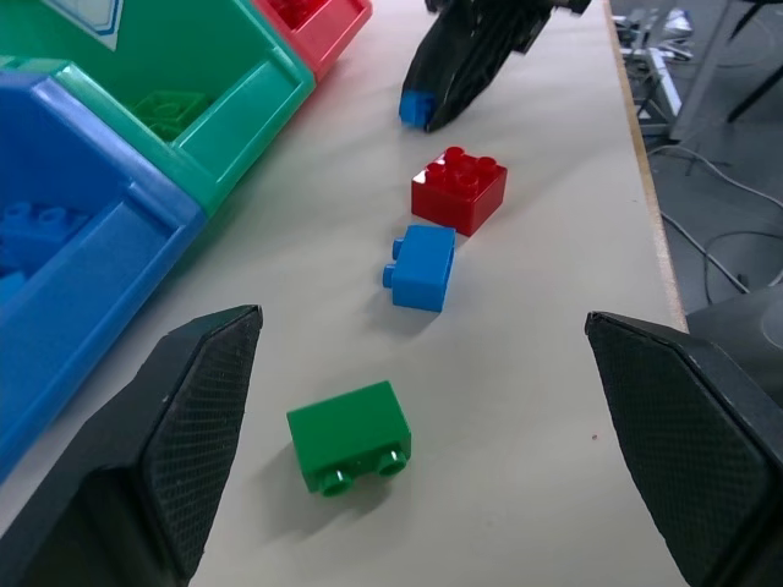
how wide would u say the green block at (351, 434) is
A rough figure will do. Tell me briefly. Around 31 mm, I'd say.
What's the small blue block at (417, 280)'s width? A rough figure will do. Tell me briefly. That'd be about 21 mm.
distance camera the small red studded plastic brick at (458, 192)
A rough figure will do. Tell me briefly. Maybe 208 mm.
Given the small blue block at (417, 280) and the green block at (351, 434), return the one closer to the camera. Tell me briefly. Pretty sure it's the green block.
